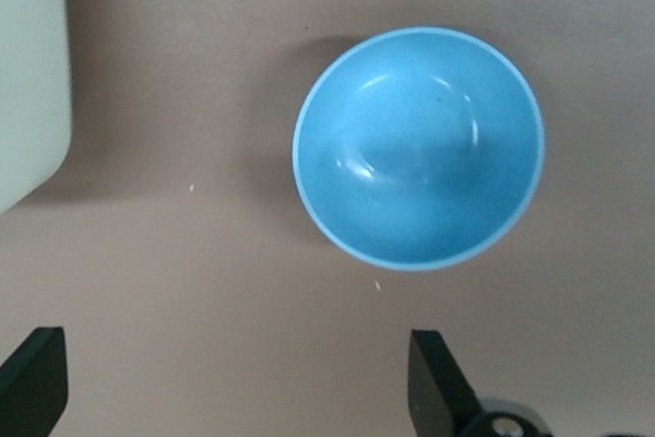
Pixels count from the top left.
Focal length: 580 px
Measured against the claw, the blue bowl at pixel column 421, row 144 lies right.
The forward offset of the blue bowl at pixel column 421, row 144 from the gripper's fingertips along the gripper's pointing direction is 0.198 metres.
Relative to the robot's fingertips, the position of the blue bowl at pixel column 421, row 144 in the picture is higher.
